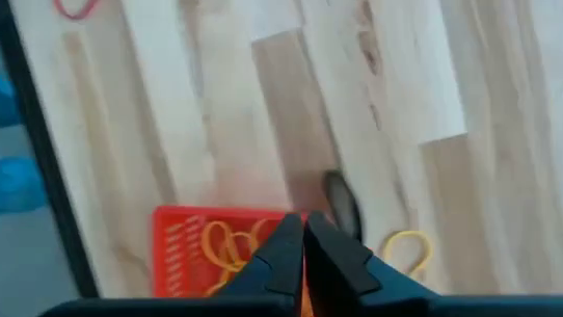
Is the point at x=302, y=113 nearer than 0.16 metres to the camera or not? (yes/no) no
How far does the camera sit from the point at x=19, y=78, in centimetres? 27.3
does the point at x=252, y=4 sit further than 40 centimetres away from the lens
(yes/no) no
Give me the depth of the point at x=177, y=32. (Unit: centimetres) 25.4
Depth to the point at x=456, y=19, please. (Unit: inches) 9.0
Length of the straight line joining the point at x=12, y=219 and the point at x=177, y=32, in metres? 1.391
